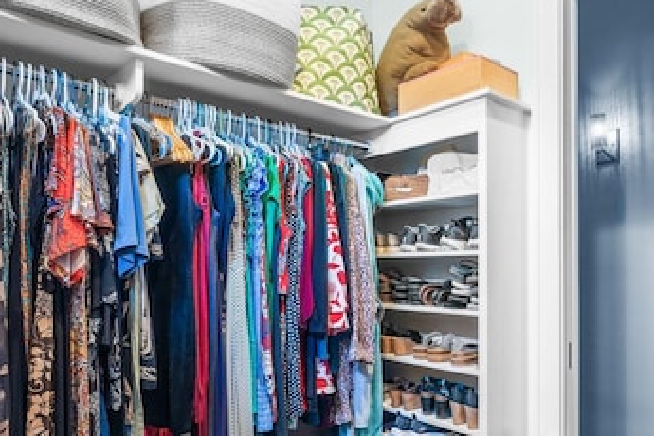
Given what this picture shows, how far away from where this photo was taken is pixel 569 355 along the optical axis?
70.2 inches

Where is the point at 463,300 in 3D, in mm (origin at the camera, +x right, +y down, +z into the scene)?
(491, 299, 1852)

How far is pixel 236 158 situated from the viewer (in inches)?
62.9

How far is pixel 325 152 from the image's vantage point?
1.98 m

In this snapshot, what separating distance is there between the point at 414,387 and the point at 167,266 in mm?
1152

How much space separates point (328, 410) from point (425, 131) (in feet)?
3.53

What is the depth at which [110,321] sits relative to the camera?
130 cm

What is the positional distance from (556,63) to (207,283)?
137cm

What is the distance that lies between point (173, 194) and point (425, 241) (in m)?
0.97

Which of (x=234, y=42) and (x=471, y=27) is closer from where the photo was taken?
(x=234, y=42)

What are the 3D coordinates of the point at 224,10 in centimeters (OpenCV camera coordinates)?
(-29, -59, 160)

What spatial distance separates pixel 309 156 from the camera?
188 cm

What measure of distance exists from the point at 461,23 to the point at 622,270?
144 cm

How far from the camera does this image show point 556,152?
1.81 m

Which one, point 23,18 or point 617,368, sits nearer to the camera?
point 23,18

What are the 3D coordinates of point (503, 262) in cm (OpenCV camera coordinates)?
(60, 16, 176)

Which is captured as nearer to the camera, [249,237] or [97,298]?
[97,298]

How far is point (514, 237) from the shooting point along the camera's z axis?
5.95 feet

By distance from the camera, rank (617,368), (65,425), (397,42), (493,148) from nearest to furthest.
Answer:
(65,425)
(493,148)
(397,42)
(617,368)

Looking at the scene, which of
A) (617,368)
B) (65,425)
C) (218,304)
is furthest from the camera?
(617,368)

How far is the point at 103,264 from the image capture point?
128 centimetres

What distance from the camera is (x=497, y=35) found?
2.08 m

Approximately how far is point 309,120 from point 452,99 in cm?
59
